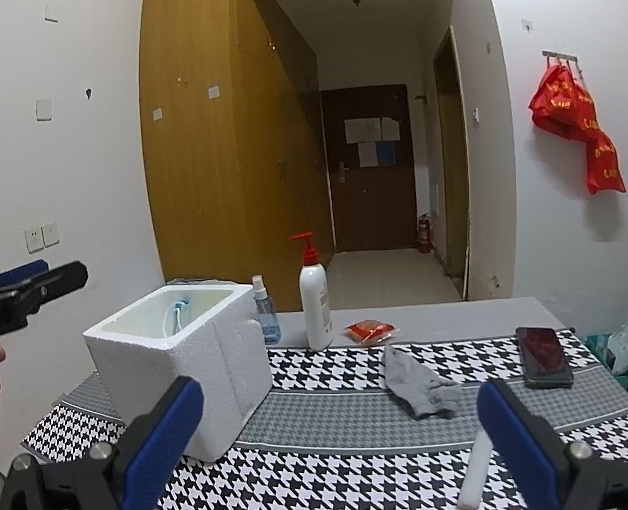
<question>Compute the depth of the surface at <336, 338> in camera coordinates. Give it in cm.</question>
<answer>59.5 cm from the camera.</answer>
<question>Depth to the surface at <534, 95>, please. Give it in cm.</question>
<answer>105.7 cm, roughly.</answer>
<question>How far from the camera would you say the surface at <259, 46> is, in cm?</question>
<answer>Somewhere near 179.5 cm.</answer>
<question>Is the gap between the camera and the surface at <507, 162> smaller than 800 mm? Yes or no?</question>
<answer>No</answer>
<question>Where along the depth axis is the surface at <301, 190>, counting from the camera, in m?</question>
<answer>Roughly 2.779 m from the viewpoint.</answer>
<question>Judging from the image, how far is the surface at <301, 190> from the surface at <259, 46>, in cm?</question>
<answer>It's about 128.6 cm.</answer>
